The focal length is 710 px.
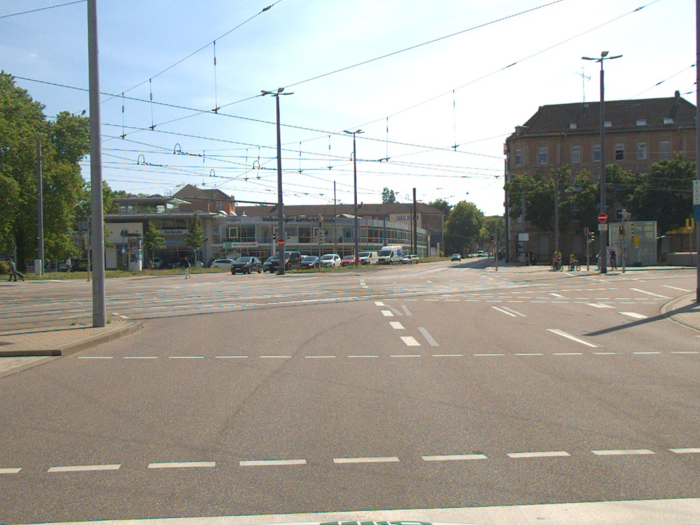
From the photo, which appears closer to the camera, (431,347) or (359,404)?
(359,404)

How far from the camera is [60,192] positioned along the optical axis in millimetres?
70648

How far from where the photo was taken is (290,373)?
9.57 meters

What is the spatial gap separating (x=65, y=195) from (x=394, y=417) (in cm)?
7094

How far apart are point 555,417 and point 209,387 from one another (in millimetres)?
3946

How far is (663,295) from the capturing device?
26.4 m

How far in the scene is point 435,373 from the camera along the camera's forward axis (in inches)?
385

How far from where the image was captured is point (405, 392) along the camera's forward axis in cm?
828

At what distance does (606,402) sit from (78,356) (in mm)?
7675

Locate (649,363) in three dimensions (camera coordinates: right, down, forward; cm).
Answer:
(454, 145, 1079)

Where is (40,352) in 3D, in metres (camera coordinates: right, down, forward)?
(-4.72, 1.30, 10.72)

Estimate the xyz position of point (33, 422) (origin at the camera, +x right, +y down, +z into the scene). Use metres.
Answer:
(-2.94, 1.42, 6.55)

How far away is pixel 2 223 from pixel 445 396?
65.3 metres

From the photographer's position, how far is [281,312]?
62.6 feet

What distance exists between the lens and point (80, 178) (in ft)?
237

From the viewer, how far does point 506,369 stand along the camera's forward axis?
1005 centimetres

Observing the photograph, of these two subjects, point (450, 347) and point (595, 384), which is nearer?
point (595, 384)

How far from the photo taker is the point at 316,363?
34.6ft

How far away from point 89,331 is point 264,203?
1690 inches

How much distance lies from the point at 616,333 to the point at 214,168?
69.1 feet

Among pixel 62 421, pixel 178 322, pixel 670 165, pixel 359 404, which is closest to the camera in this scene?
pixel 62 421

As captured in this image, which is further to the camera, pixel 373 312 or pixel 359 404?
pixel 373 312

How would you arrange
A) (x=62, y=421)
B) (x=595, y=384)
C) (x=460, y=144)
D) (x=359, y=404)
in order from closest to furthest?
(x=62, y=421) < (x=359, y=404) < (x=595, y=384) < (x=460, y=144)
